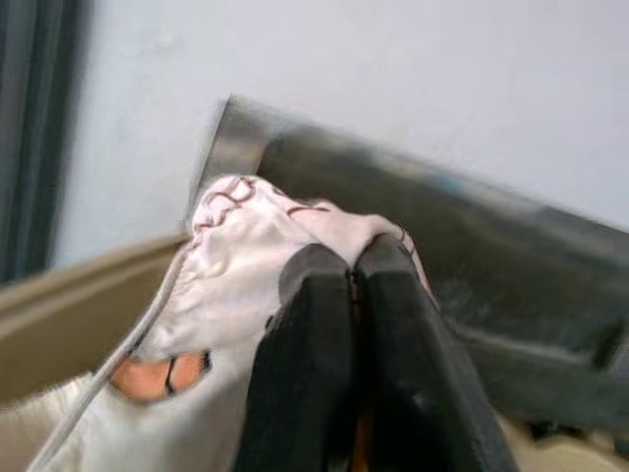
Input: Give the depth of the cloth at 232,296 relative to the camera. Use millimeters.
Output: 108 millimeters from the camera.
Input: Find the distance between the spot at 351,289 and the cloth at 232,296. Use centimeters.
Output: 4.8 centimeters or so.
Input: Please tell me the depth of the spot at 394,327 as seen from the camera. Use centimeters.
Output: Maybe 6.3 centimeters.
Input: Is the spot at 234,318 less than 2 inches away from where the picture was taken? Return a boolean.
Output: False
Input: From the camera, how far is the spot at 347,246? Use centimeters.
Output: Close to 8.7 centimeters.
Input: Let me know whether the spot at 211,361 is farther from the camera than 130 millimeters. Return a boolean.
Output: False
